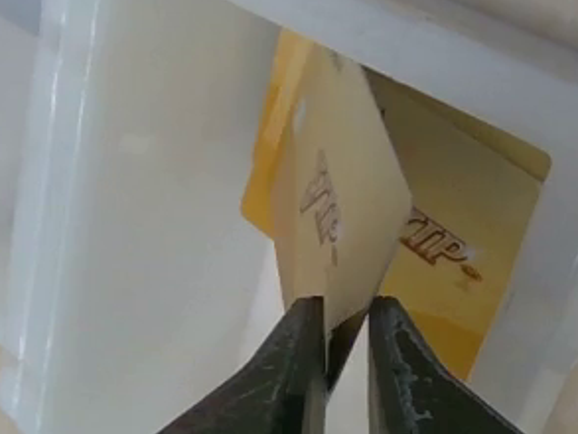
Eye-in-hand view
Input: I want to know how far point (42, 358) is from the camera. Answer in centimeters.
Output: 22.0cm.
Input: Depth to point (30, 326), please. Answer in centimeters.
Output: 22.0cm.
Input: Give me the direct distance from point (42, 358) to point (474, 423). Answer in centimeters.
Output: 15.4cm.
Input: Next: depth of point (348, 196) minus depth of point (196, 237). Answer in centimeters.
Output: -8.8cm.
